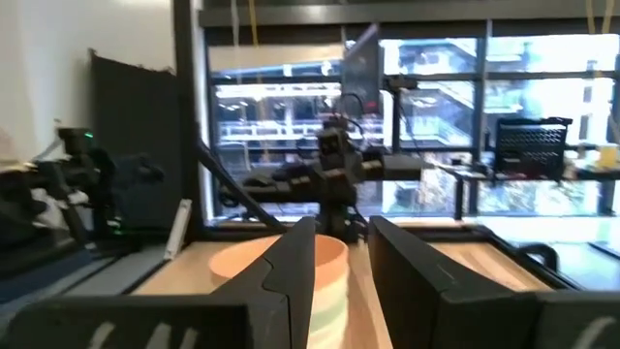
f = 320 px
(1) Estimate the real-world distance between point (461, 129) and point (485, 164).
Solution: About 180.0 centimetres.
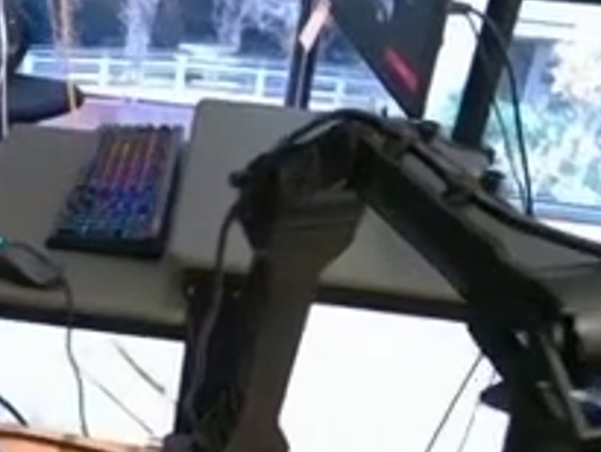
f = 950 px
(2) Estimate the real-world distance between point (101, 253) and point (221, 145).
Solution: About 34.3 centimetres.
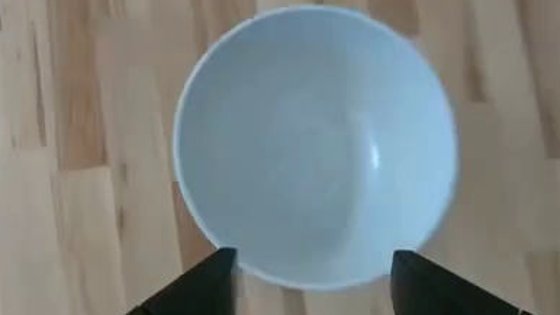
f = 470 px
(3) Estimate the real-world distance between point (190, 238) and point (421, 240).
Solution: About 17.7 centimetres.
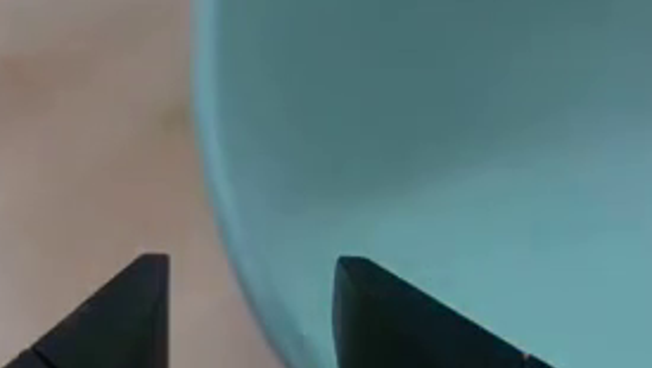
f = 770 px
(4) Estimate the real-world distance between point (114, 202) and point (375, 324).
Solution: About 9.2 centimetres.
